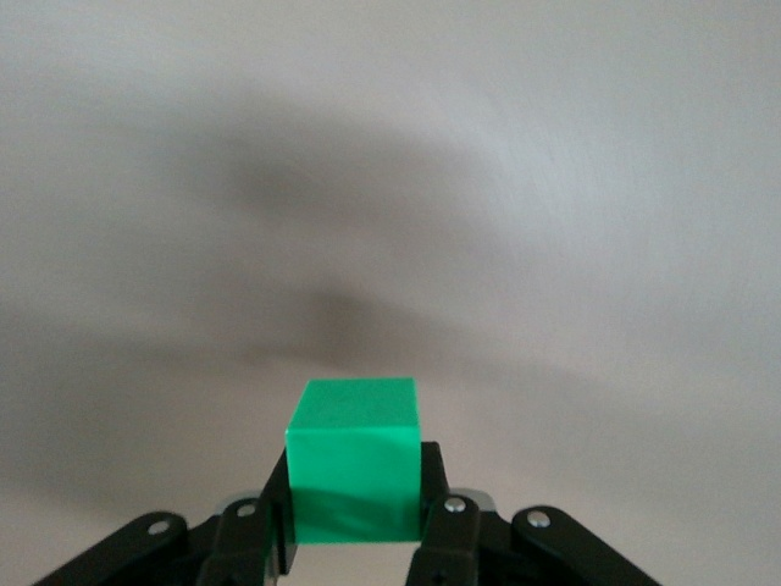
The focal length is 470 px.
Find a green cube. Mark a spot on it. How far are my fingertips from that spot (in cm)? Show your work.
Where the fingertips would meet: pixel (362, 466), depth ~ 16.4 cm
Green cube: pixel (354, 430), depth ~ 12.3 cm
Forward = object depth - fingertip depth = 12.3 - 16.4 = -4.1 cm
Right of the fingertips ~ 0.1 cm
Down from the fingertips ~ -2.4 cm
Distance = sqrt(forward**2 + right**2 + down**2) = sqrt((-4.1)**2 + 0.1**2 + (-2.4)**2) = 4.8 cm
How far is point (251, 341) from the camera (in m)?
0.248
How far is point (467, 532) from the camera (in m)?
0.105
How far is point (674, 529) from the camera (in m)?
0.260
